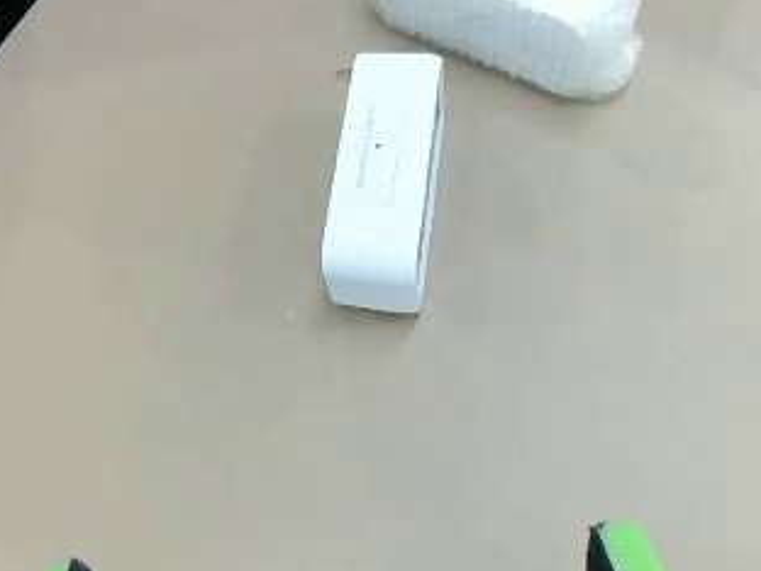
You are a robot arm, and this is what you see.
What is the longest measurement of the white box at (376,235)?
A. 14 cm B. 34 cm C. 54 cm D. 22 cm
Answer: A.
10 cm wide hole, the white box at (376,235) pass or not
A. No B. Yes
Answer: B.
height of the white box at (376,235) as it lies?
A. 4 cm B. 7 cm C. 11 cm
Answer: B.
